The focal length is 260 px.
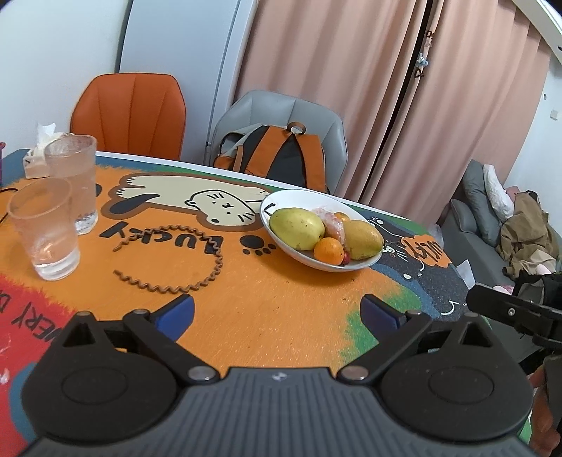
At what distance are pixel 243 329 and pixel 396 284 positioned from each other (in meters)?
0.268

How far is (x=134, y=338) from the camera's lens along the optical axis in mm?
76

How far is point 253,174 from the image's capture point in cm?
75.0

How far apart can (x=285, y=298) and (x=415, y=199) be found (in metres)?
1.871

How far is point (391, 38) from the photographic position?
1.144 m

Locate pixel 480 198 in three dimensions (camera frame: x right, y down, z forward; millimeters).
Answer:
(1646, -285, 1638)

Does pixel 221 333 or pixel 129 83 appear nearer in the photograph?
pixel 221 333

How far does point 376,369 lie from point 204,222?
14.51 inches

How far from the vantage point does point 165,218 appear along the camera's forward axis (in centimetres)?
37.8

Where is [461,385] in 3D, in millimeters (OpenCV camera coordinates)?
(46, 38, 45)

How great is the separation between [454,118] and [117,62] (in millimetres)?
2070

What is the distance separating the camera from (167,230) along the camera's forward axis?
0.355 m

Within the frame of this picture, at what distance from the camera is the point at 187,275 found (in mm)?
303

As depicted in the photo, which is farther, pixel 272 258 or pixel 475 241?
pixel 475 241

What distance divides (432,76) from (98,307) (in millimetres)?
1912

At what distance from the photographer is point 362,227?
1.222ft

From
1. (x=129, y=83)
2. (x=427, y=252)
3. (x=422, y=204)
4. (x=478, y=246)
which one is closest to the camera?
(x=427, y=252)

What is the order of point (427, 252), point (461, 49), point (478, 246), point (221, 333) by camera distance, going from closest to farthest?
point (221, 333)
point (427, 252)
point (461, 49)
point (478, 246)

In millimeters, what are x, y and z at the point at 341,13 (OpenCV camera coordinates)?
(368, -1275, 1080)

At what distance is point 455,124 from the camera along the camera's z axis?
1.446 m

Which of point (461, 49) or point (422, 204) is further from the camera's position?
point (422, 204)

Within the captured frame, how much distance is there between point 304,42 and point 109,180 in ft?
4.454

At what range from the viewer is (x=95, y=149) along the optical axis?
260 mm
